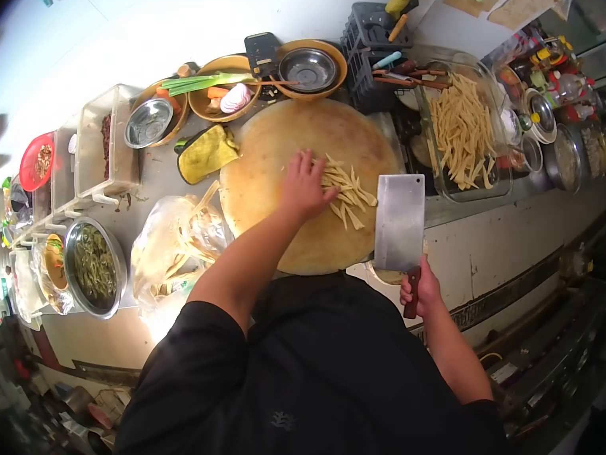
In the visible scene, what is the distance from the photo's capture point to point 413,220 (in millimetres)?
505

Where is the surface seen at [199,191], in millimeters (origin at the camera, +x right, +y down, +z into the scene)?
(-270, -93, 591)

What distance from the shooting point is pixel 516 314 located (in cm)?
140.6

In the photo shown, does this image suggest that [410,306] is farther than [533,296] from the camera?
No

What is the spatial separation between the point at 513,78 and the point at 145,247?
1.260m

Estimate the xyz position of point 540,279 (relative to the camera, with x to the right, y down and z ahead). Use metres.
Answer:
(2.225, 0.500, 1.425)

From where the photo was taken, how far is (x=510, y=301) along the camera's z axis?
141.6 cm

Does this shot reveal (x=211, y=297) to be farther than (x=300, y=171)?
No

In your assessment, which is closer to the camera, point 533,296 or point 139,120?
point 139,120

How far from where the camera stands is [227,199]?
1.813ft

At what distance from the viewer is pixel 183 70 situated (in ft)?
1.509

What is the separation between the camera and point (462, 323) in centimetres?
139.1

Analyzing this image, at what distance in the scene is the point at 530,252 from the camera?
1360 mm

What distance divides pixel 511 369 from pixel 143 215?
203.6 centimetres

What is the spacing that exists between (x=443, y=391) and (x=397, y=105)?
2.110 feet

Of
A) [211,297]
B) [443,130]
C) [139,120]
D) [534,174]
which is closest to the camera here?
[211,297]

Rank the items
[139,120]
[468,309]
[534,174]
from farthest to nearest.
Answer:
[468,309] → [534,174] → [139,120]

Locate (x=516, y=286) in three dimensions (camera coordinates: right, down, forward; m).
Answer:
(1.728, 0.492, 1.377)

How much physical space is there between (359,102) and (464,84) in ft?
0.952

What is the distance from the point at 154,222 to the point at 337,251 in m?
0.426

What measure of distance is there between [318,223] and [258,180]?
0.557 feet

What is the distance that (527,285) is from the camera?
1.396m

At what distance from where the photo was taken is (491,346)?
128.2 centimetres
